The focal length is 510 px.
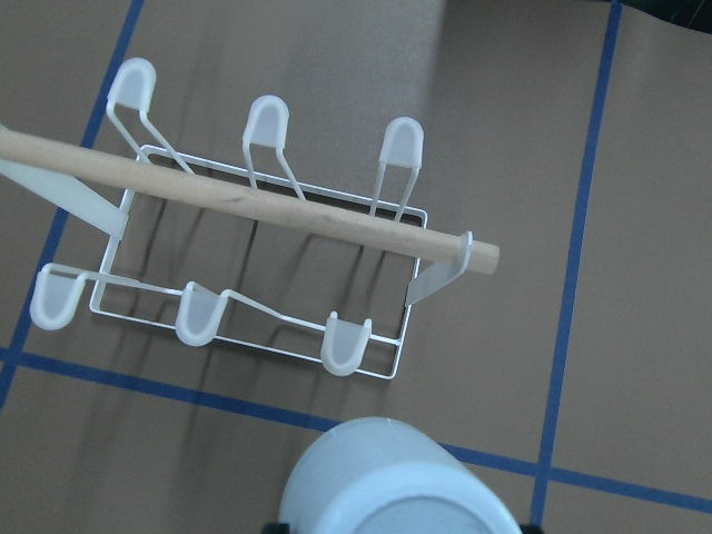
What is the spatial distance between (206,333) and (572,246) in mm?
307

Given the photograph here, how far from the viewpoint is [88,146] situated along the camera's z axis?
1.331ft

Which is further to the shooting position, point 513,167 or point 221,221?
point 513,167

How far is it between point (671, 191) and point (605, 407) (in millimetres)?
189

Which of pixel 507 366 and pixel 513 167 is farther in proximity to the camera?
pixel 513 167

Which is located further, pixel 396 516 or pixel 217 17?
pixel 217 17

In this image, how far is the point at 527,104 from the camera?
436mm

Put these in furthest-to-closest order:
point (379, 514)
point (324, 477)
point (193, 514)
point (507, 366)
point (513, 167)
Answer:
point (513, 167)
point (507, 366)
point (193, 514)
point (324, 477)
point (379, 514)

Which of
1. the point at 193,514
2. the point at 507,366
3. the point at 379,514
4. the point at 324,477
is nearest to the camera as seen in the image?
the point at 379,514

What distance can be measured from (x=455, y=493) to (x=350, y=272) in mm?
258

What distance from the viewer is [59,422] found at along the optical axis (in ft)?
1.20

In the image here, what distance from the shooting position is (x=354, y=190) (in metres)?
0.41

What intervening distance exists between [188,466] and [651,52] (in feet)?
1.68

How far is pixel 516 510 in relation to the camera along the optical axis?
1.234 feet

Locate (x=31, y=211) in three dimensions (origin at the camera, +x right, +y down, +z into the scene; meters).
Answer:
(-0.249, -0.041, 0.393)

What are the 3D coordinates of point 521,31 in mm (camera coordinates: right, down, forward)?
(143, -204, 448)

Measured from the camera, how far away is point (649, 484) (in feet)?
1.26

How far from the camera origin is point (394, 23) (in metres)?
0.44

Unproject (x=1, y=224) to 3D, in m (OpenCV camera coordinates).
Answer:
(-0.271, -0.031, 0.390)

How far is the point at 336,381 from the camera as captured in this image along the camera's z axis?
0.38 m

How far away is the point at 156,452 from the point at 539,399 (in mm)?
285

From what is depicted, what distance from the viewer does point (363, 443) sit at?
0.17m

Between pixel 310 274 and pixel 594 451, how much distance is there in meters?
0.25
